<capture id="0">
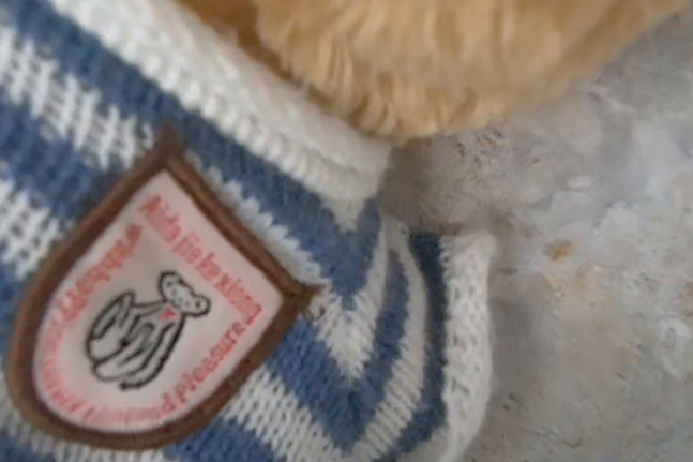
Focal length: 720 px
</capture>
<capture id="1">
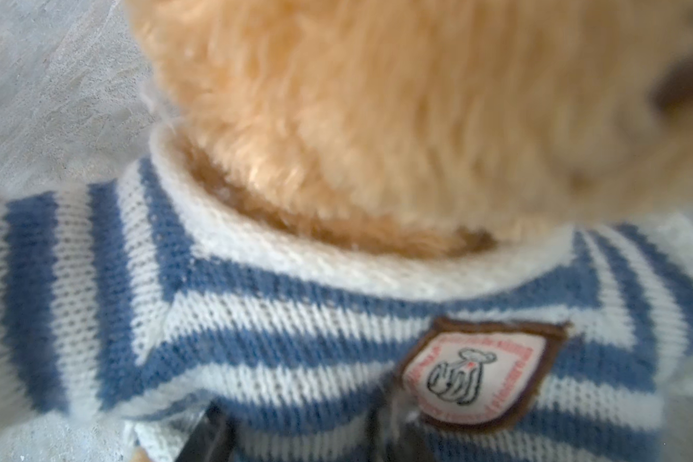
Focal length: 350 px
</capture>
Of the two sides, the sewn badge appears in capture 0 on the left.
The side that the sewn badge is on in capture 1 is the right.
